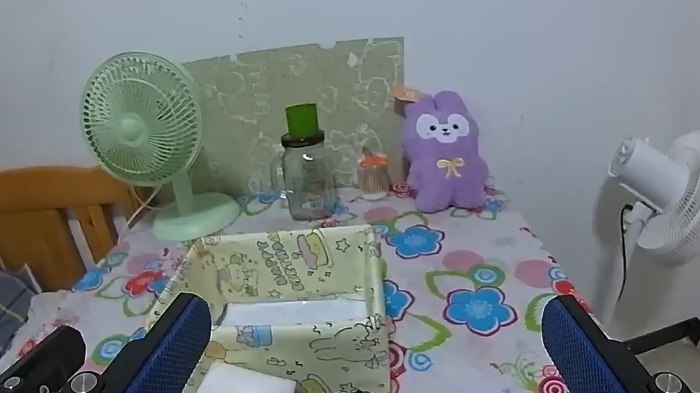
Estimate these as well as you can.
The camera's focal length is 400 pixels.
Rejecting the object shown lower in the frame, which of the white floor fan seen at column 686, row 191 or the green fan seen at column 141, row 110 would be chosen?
The green fan
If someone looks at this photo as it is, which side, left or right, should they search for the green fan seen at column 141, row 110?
Left
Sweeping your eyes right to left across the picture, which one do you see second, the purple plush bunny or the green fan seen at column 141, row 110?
The green fan
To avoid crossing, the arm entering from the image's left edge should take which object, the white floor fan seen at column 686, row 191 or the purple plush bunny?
The purple plush bunny
